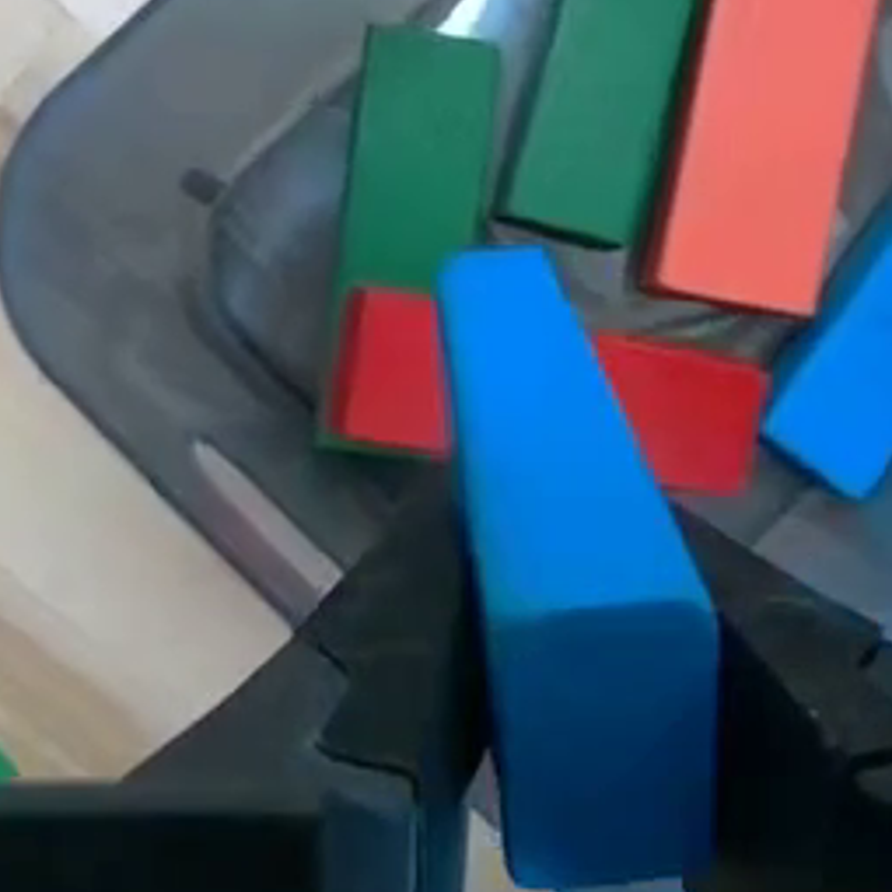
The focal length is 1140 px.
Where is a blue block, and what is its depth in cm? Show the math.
Location: (596, 606)
Edge pixels: (478, 576), (687, 550)
Apparent size = sqrt((687 - 478)^2 + (576 - 550)^2) = 211 px
Physical size ≈ 1.5 cm
Depth = focal length * physical size / apparent size = 1140 * 1.5 / 211 = 8.1 cm
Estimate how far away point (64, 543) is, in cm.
21.6
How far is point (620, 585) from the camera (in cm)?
7.8
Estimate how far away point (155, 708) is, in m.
0.218
